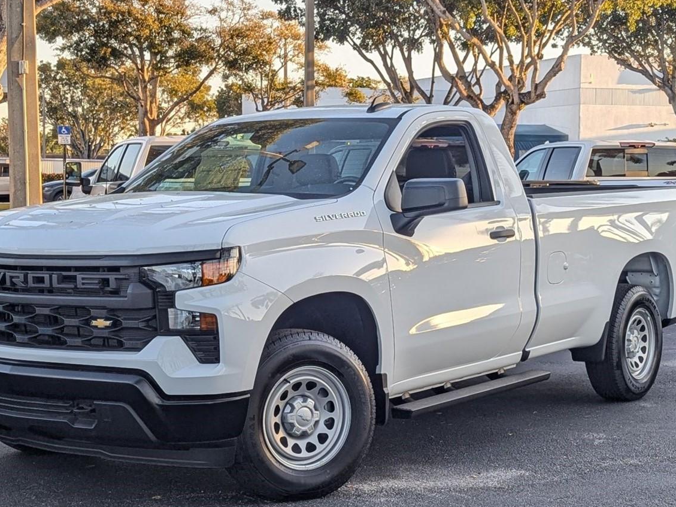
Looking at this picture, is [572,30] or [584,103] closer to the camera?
[572,30]

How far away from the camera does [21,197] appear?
10.6m

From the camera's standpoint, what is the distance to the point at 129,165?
18239 mm

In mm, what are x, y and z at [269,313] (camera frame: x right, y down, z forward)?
(-317, 278, 4991)

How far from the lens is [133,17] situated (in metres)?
39.6

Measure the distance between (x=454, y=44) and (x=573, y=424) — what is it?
26.6m

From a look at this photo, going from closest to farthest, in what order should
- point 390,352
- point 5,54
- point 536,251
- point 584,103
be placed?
1. point 390,352
2. point 536,251
3. point 5,54
4. point 584,103

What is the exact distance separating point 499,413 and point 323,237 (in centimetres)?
267

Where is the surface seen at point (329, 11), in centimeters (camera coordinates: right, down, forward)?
(-28, -788, 3524)

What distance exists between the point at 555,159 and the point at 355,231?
11220mm

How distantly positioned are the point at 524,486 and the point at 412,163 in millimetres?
1951

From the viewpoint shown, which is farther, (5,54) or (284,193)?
(5,54)

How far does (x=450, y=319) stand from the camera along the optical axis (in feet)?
19.8

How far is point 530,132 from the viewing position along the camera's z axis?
154ft

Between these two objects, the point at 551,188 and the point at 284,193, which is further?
the point at 551,188

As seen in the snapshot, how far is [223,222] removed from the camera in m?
4.97

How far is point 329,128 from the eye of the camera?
6.29 meters

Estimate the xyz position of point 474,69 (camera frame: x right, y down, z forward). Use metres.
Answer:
(4.16, -5.62, 33.13)

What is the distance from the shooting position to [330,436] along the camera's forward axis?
17.6ft

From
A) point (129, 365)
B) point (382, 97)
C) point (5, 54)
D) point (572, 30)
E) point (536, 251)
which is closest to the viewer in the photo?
point (129, 365)

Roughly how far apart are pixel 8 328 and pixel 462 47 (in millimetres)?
33443

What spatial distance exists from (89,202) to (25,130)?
5.16m

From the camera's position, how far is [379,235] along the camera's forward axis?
18.4ft
